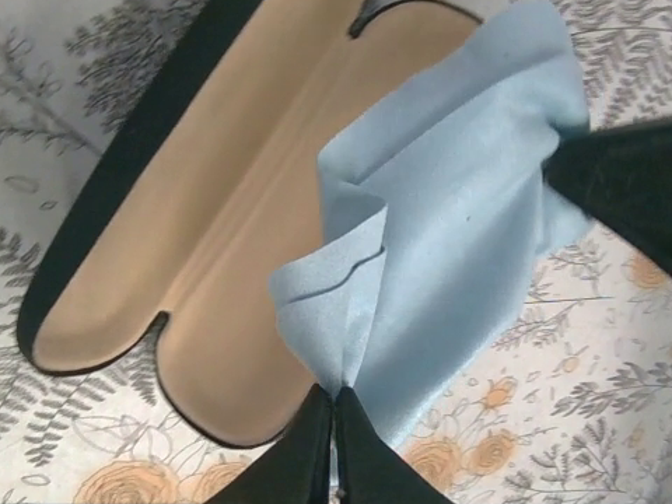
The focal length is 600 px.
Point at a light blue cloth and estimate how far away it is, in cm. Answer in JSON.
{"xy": [443, 213], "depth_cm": 14.1}
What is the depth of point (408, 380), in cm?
15.7
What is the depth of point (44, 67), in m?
0.170
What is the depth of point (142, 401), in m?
0.226
